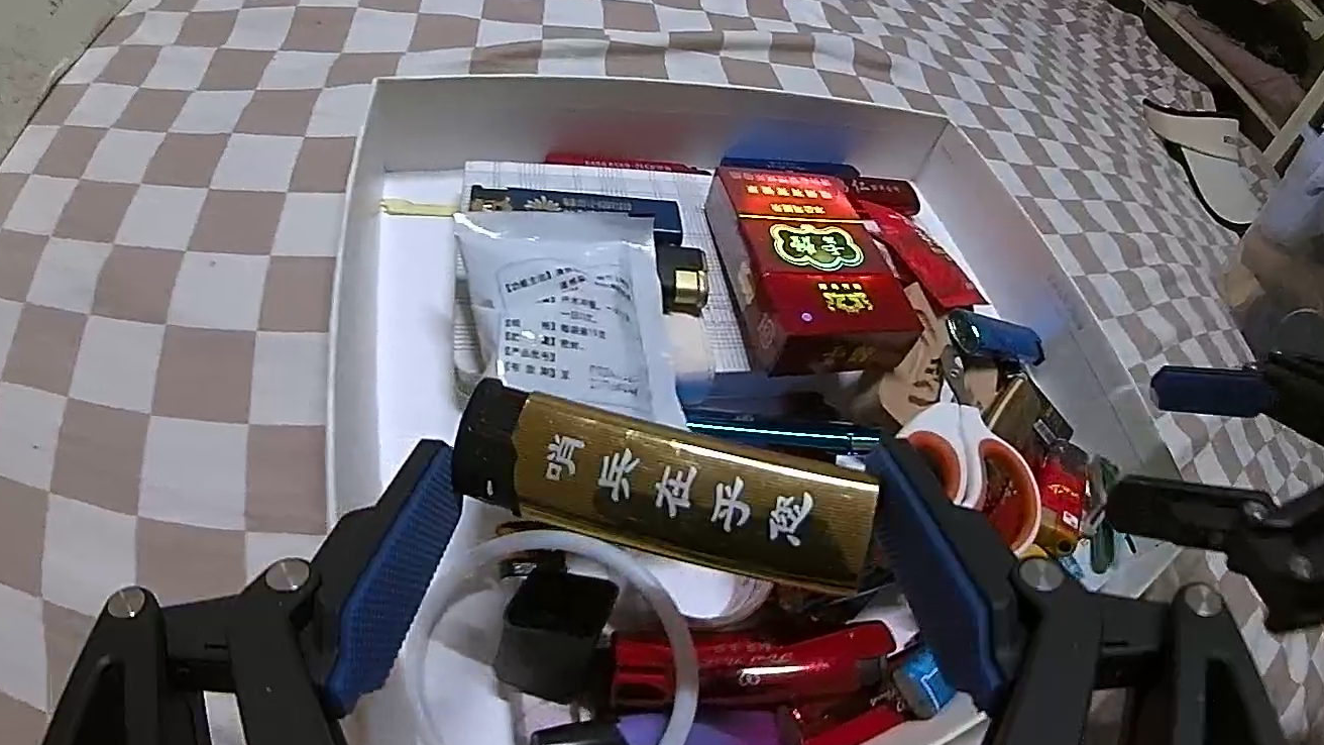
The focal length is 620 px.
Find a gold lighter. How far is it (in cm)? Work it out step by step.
Position in the image: (633, 483)
Edges: (648, 550), (679, 429)
Size in pixels = √((679 - 648)² + (550 - 429)²) = 125 px
Physical size ≈ 2.1 cm
Distance = focal length · physical size / size in pixels = 620 · 2.1 / 125 = 10.4 cm
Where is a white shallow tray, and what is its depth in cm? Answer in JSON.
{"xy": [392, 396], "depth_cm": 19.4}
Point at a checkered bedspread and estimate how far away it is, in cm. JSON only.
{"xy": [207, 164], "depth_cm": 22.6}
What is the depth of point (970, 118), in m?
0.449
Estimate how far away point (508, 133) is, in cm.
26.1
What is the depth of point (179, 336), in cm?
17.6
